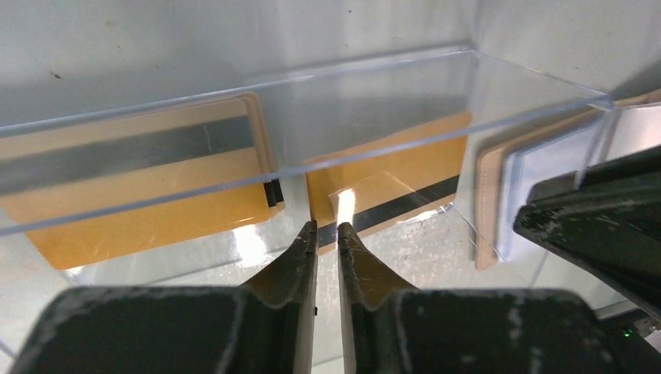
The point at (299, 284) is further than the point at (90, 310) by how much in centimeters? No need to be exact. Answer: 5
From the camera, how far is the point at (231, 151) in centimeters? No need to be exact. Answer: 13
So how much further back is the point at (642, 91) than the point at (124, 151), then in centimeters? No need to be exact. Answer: 7
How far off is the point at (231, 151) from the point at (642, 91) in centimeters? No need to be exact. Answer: 23
